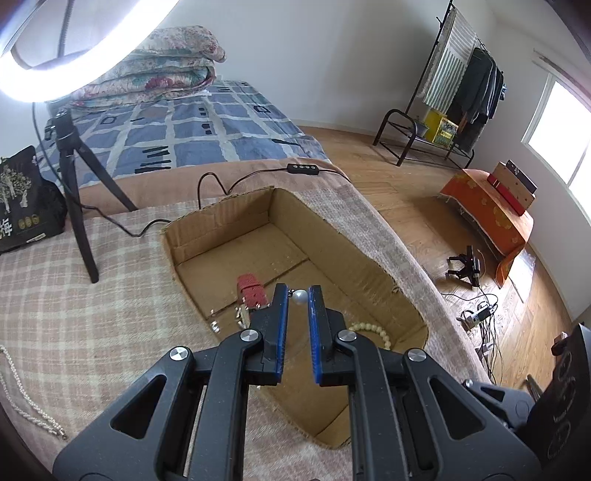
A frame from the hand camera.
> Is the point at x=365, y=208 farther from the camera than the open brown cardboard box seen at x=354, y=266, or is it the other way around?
The farther one is the point at x=365, y=208.
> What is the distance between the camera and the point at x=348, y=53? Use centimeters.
Approximately 123.1 cm.
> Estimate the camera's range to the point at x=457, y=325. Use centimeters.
The depth is 26.3 cm.
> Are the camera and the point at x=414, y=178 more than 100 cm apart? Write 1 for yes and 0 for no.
1
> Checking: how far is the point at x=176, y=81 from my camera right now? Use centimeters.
66.0 cm or so.
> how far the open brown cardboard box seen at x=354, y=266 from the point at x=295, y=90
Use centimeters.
152.2 cm or so.
